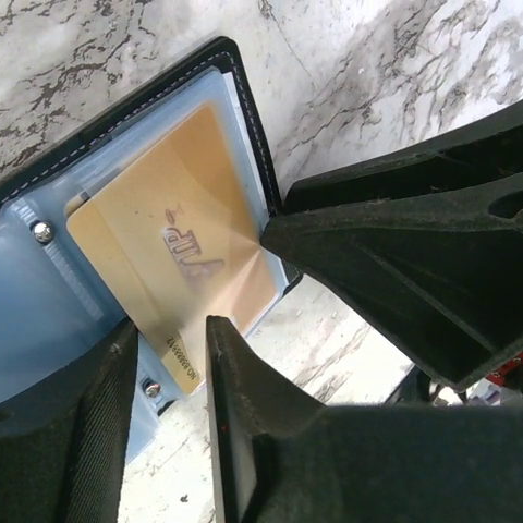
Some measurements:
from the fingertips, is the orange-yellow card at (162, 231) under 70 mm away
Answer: yes
